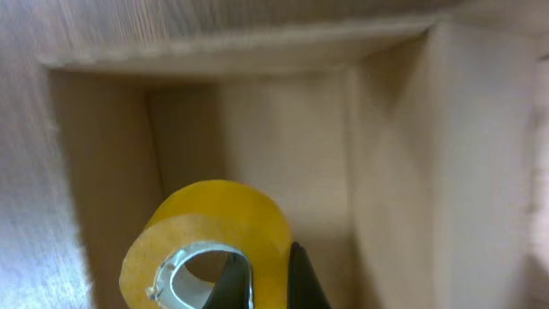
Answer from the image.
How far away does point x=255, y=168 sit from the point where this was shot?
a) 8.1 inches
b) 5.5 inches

a

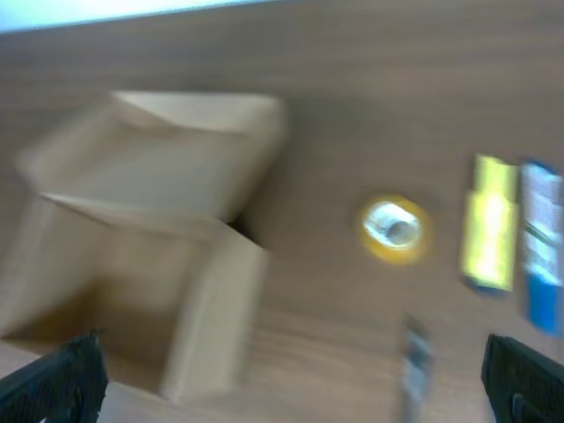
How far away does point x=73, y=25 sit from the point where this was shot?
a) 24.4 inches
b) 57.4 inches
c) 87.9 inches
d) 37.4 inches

a

